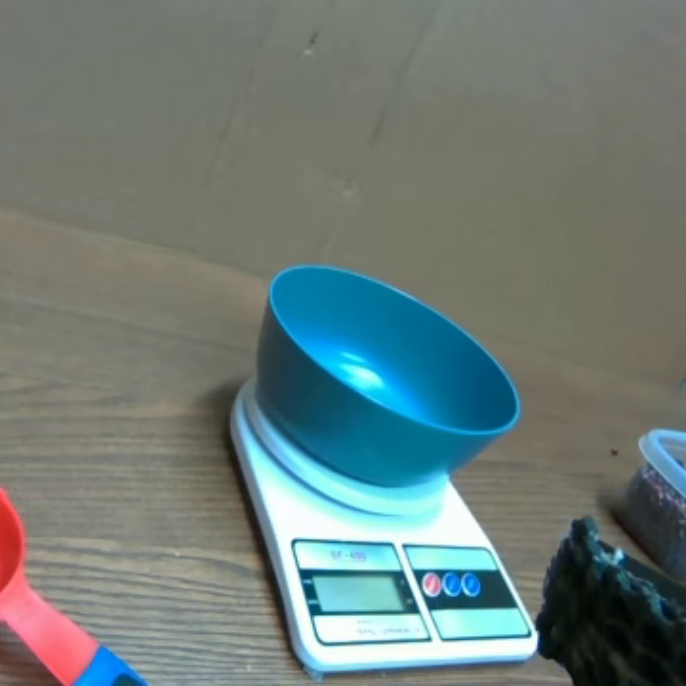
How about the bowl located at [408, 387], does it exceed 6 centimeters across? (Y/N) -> Y
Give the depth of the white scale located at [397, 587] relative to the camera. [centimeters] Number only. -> 33.1
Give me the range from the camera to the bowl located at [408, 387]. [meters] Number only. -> 0.457
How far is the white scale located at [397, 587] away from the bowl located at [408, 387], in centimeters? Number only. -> 16.4
